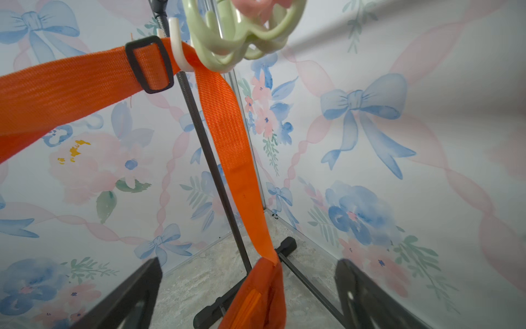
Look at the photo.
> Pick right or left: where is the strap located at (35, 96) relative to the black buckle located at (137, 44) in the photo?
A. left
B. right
A
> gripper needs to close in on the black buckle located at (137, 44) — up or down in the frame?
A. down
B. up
B
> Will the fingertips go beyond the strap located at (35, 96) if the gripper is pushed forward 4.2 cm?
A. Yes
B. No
B
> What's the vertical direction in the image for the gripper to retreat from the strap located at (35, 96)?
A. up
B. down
B
